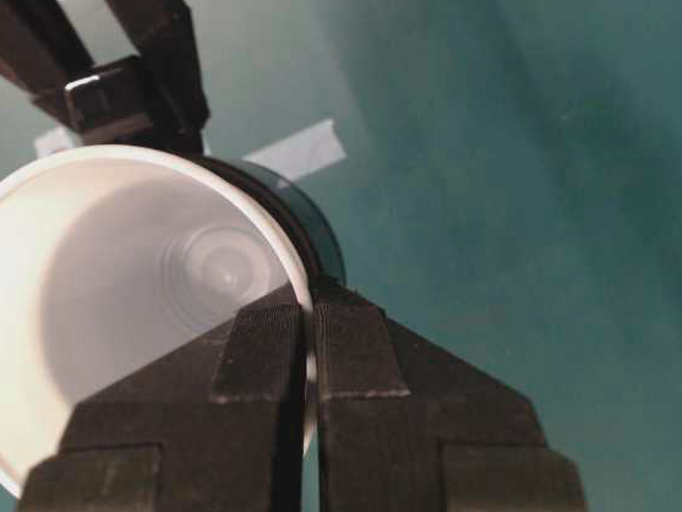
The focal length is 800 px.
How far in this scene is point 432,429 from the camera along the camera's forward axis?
0.276 feet

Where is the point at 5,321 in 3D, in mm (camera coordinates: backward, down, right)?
(-161, 13, -68)

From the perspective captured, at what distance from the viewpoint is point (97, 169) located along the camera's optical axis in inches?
5.99

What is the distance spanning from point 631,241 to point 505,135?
0.208 ft

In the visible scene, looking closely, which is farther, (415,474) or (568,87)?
(568,87)

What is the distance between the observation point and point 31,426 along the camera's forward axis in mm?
160

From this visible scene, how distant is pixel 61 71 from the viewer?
14.7cm

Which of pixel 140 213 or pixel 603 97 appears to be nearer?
pixel 140 213

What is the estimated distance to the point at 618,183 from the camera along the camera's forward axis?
12.13 inches

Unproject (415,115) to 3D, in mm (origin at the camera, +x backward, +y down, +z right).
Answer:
(-325, -57, 30)

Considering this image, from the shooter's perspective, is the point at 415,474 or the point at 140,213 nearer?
the point at 415,474

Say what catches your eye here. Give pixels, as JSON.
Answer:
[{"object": "holder", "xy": [310, 224]}]

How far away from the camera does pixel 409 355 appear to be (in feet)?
0.35

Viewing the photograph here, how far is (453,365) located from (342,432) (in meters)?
0.02

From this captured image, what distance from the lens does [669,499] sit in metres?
0.30

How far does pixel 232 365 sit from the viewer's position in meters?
0.10

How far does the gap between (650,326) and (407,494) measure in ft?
0.82

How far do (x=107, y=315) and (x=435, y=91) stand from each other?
7.47 inches
